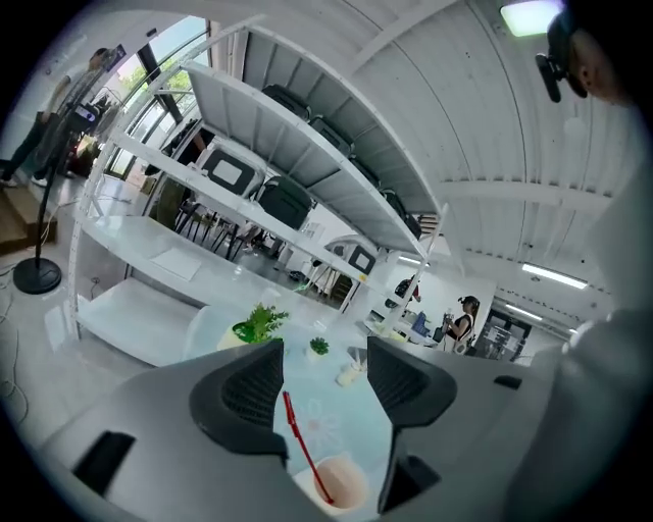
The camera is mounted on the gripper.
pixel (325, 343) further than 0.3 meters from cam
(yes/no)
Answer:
Yes
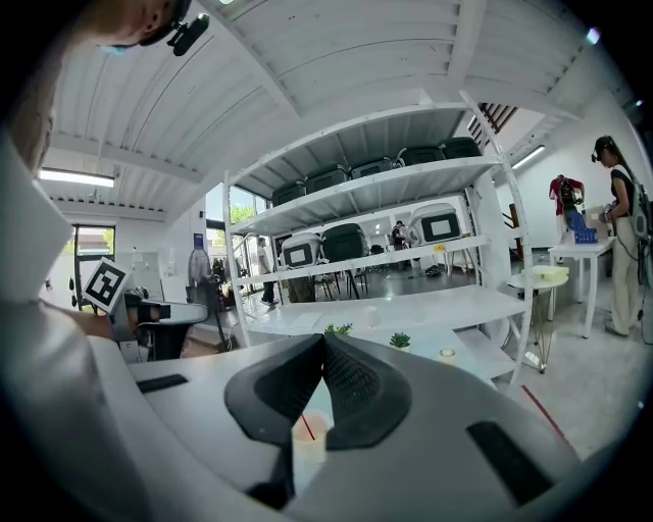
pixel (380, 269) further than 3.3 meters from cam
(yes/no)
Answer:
Yes
